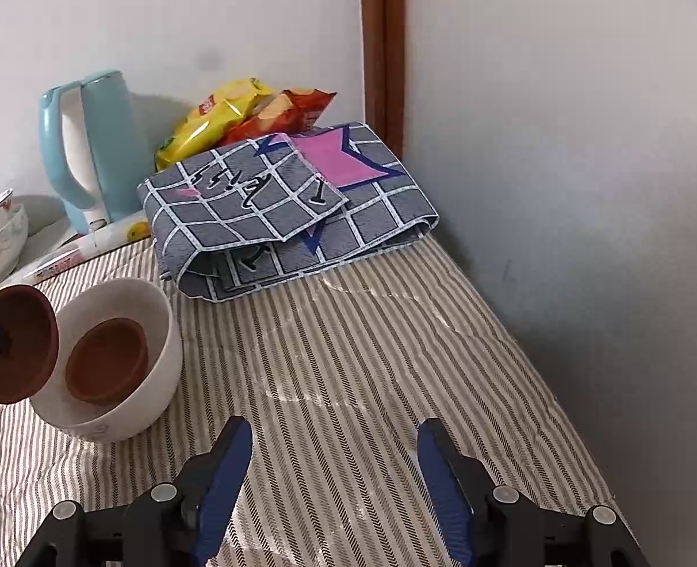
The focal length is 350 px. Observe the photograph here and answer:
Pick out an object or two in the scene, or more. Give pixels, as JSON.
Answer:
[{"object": "held brown bowl", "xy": [20, 345]}, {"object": "white bowl", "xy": [115, 403]}]

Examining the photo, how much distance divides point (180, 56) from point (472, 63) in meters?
0.405

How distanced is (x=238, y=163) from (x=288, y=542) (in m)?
0.339

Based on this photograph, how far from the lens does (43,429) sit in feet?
0.629

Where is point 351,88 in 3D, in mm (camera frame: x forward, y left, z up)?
(552, -7, 342)

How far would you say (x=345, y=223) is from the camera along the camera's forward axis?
1.100 feet

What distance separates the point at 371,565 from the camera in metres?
0.144

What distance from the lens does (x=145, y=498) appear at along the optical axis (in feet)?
0.202

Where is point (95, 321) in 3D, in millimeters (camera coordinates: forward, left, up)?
(221, 195, -22)

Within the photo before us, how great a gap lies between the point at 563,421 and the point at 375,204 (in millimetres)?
250

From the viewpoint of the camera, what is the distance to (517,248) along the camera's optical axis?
39.0 cm

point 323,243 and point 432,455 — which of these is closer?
point 432,455

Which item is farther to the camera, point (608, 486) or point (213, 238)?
point (213, 238)

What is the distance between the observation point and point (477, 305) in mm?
287

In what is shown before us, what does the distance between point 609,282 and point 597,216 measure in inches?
2.43

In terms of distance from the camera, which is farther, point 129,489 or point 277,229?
point 277,229

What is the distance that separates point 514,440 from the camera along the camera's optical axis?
19.7 cm

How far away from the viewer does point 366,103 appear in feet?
1.877
